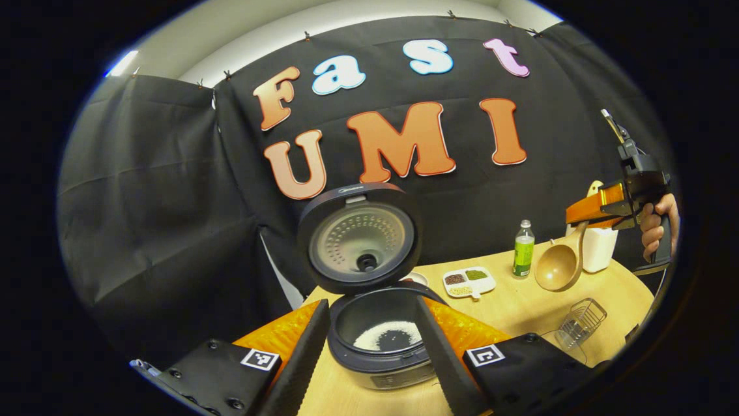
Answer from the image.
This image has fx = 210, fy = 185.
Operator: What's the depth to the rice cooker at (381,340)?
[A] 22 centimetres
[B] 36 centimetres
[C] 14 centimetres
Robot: B
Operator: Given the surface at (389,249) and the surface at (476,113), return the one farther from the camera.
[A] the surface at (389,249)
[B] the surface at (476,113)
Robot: B
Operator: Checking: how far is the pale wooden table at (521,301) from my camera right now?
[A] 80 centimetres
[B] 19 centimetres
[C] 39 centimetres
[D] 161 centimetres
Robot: C
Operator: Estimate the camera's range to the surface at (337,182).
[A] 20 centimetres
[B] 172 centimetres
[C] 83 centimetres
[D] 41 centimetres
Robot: C
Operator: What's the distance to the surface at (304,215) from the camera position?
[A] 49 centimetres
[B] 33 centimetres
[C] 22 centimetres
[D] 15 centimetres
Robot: B
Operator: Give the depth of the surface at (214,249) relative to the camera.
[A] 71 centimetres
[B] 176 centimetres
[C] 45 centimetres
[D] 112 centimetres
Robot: A
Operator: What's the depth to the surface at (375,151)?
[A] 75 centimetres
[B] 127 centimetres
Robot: A
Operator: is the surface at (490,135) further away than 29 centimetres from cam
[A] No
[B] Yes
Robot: B
